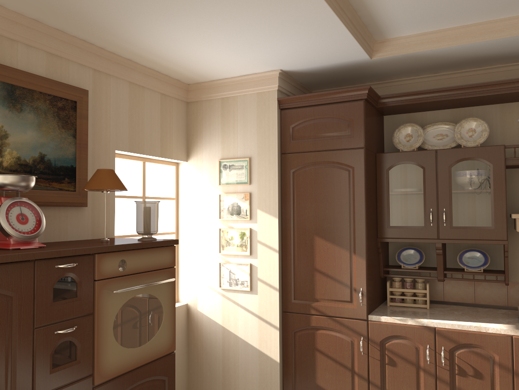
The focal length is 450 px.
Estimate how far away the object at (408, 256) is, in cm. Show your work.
Opposite edges: (395, 257), (424, 257)
Real size ~ 20.7 cm
Apparent size = 424 - 395 = 29 px
Distance from the camera = focal length * real size / apparent size = 450 * 20.7 / 29 = 321.2 cm
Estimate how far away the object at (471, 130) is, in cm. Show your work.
Opposite edges: (454, 131), (489, 131)
Real size ~ 23.6 cm
Apparent size = 489 - 454 = 35 px
Distance from the camera = focal length * real size / apparent size = 450 * 23.6 / 35 = 303.4 cm
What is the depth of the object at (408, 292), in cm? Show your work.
Opposite edges: (387, 296), (429, 296)
Real size ~ 29.6 cm
Apparent size = 429 - 387 = 42 px
Distance from the camera = focal length * real size / apparent size = 450 * 29.6 / 42 = 317.1 cm
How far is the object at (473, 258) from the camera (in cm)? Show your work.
Opposite edges: (457, 259), (490, 259)
Real size ~ 22.4 cm
Apparent size = 490 - 457 = 33 px
Distance from the camera = focal length * real size / apparent size = 450 * 22.4 / 33 = 305.5 cm
